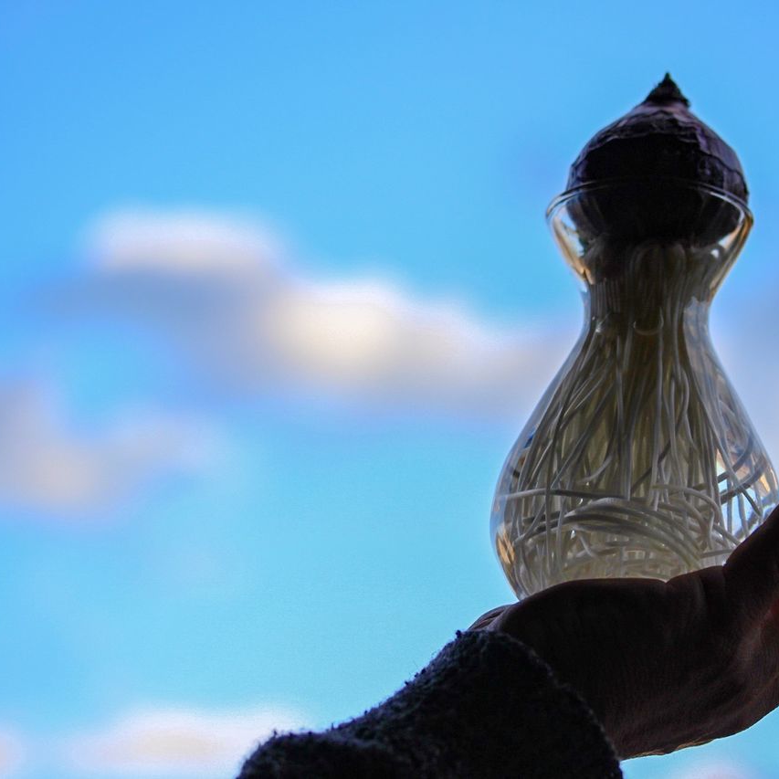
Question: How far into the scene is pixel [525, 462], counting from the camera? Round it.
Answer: 0.63 m

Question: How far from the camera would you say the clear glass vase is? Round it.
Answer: 0.62 m

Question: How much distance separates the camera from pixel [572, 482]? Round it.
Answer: 0.61 m

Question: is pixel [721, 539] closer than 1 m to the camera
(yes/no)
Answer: Yes

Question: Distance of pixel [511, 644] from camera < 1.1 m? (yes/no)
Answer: Yes

